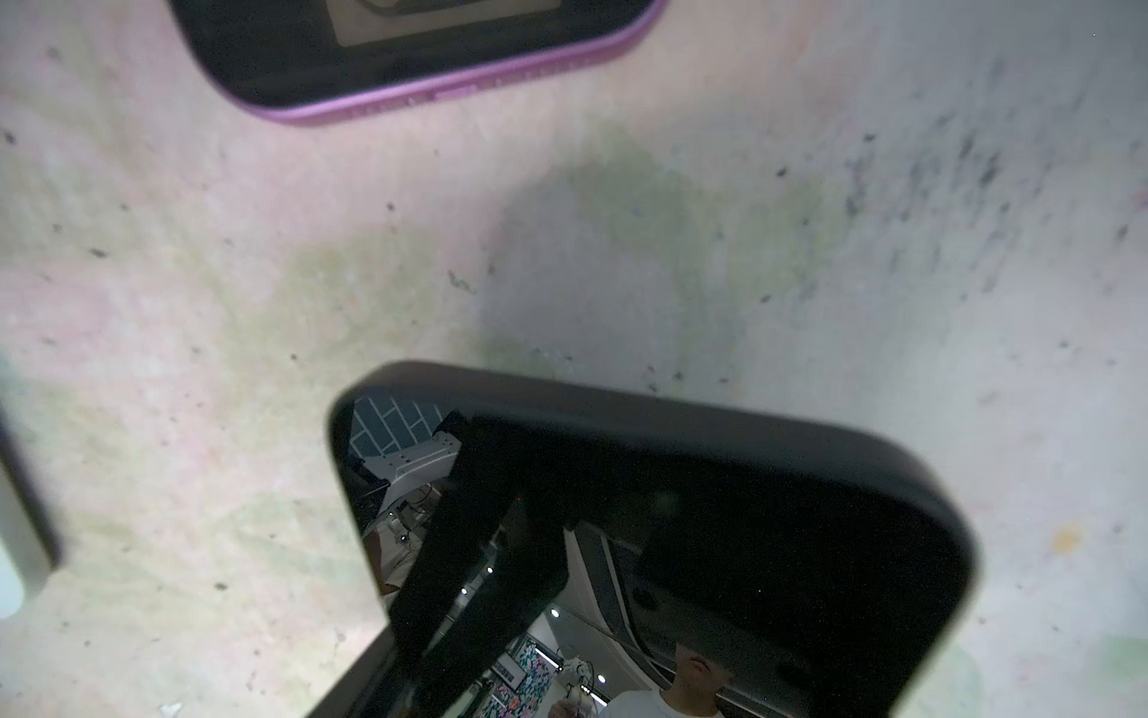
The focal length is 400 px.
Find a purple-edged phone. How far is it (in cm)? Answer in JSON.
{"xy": [308, 61], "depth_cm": 5.8}
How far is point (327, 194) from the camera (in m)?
0.07
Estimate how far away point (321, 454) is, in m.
0.08
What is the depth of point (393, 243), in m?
0.07
